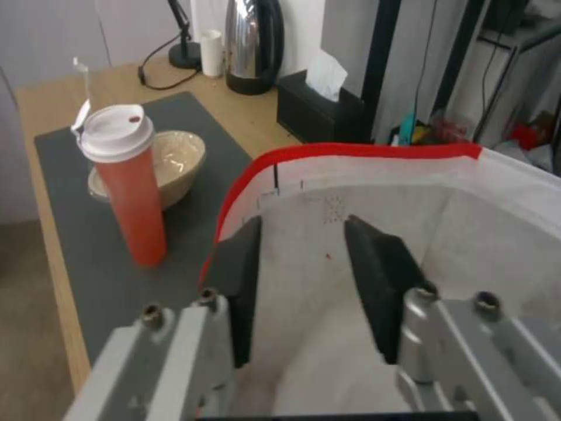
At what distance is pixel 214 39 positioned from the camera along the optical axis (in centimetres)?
87.8

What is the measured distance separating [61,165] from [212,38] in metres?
0.494

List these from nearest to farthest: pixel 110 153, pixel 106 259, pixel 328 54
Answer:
pixel 110 153 < pixel 106 259 < pixel 328 54

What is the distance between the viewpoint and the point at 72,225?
1.713ft

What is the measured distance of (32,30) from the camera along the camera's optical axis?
1.143m

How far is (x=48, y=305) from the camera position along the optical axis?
4.042 ft

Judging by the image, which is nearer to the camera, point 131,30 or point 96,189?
point 96,189

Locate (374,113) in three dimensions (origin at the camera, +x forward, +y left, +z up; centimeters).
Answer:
(84.0, -27.6, 21.9)

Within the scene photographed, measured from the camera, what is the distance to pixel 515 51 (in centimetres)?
126.6

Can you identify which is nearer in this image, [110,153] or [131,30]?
[110,153]

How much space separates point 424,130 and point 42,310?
1666 millimetres

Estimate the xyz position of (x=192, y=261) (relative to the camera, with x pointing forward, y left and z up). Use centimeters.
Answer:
(49.5, 15.5, -6.5)

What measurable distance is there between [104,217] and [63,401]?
33.18 inches

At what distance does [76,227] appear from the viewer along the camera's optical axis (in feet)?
1.703

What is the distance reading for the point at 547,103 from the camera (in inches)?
83.77

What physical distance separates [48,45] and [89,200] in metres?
1.005

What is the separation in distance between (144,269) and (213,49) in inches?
24.20

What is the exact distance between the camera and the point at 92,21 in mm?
1203

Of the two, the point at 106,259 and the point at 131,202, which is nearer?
the point at 131,202

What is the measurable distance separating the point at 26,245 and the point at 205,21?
3.981ft

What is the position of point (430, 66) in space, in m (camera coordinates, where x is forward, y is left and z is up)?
(1.082, -0.575, 0.419)

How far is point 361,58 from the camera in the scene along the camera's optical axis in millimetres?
852

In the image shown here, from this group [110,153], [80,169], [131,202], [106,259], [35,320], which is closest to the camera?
[110,153]
